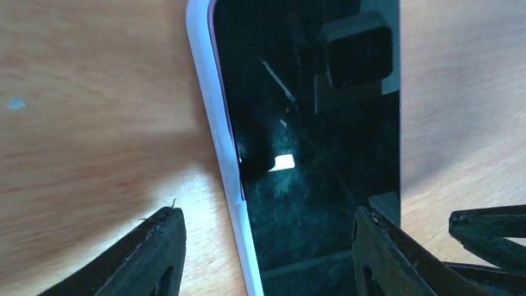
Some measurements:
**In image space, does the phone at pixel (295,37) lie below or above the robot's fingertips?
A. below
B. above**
B. above

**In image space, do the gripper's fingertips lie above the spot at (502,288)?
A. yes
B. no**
A. yes

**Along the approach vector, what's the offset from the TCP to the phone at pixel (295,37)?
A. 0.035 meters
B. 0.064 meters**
A. 0.035 meters

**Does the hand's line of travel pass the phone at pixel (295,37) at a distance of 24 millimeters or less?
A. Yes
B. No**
B. No

